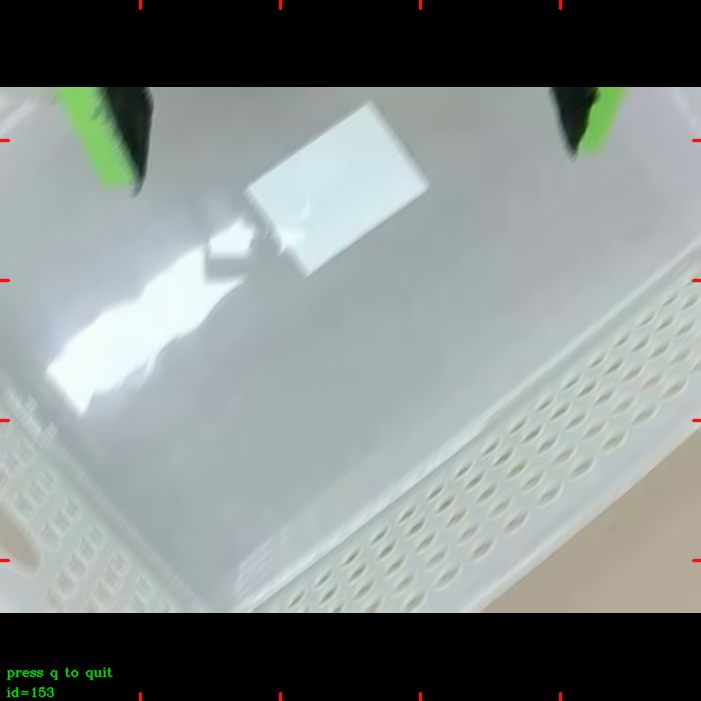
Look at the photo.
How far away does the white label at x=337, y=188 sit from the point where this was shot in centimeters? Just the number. 24.6
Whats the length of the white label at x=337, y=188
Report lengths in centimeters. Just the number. 5.2
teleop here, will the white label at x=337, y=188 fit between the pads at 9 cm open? yes
